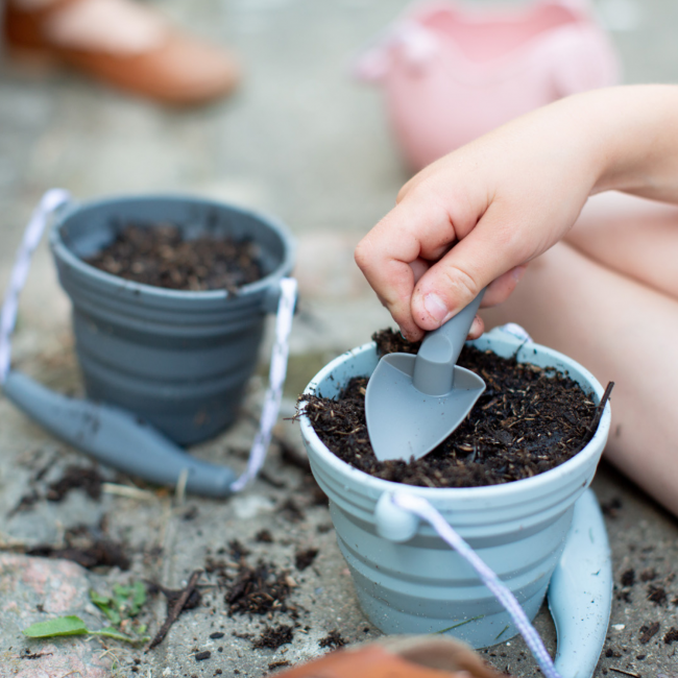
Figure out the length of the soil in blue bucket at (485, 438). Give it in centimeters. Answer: Measured along its longest side, the soil in blue bucket at (485, 438) is about 11.5 cm.
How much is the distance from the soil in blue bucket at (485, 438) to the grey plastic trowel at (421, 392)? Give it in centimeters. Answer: The distance from the soil in blue bucket at (485, 438) to the grey plastic trowel at (421, 392) is 3.3 cm.
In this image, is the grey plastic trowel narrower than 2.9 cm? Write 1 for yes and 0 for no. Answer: 0
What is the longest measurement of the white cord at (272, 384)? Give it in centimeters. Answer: Taking its longest dimension, the white cord at (272, 384) measures about 10.8 cm.
